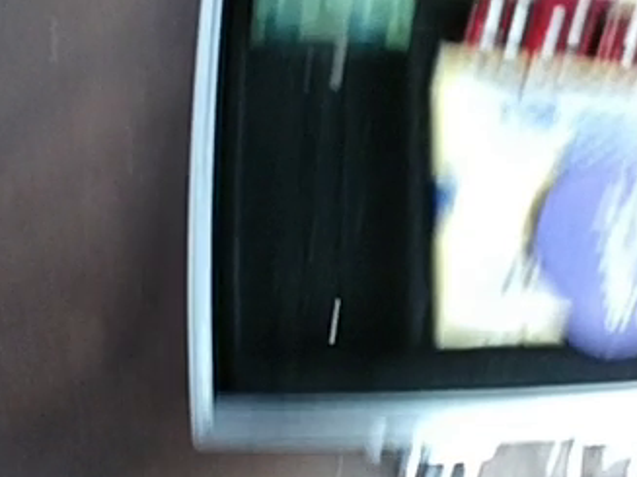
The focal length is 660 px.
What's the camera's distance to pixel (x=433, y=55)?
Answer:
16.0 cm
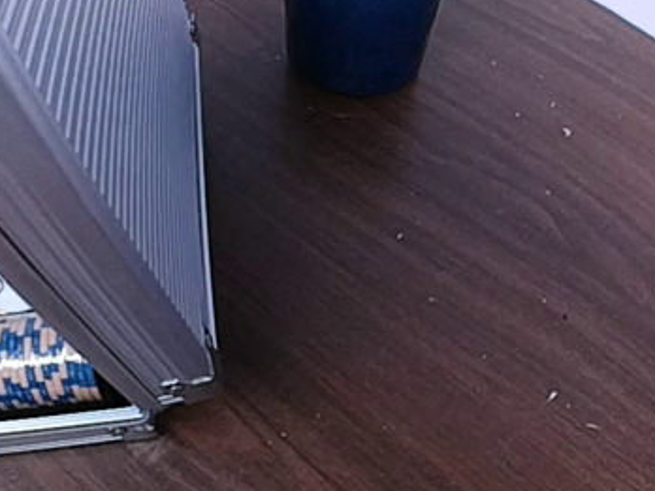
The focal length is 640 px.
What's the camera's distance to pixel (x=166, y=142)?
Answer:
21.9 cm
